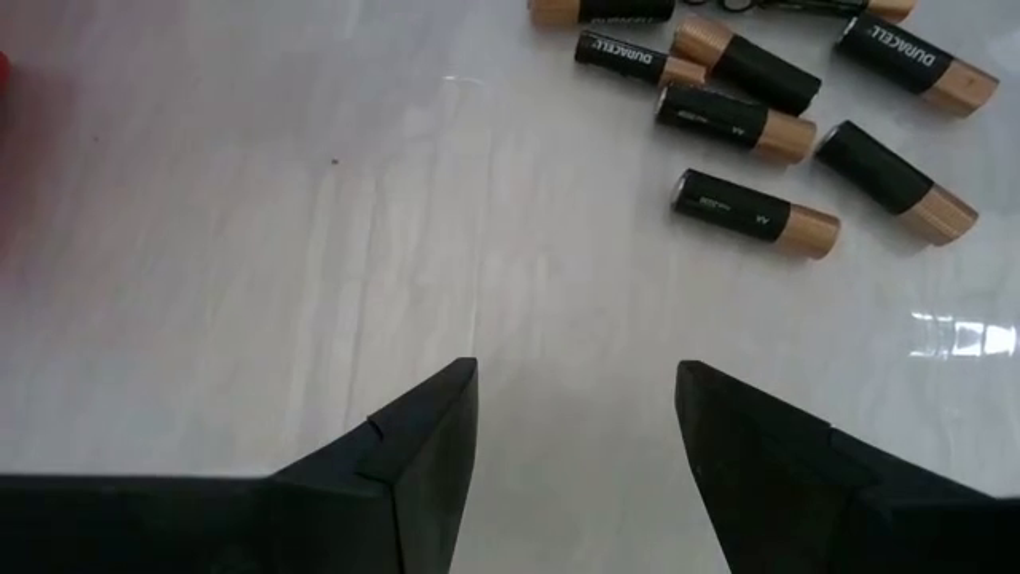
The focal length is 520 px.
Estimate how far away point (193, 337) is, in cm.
15.6
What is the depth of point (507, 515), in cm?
14.8
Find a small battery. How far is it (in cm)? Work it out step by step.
Position in the image: (880, 45)
Edge pixels: (846, 29), (985, 101)
Apparent span = √((985 - 846)² + (101 - 29)²) = 157 px
Real span ≈ 4.9 cm
Depth = focal length × real span / apparent span = 520 × 4.9 / 157 = 16.2 cm
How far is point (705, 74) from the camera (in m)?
0.17
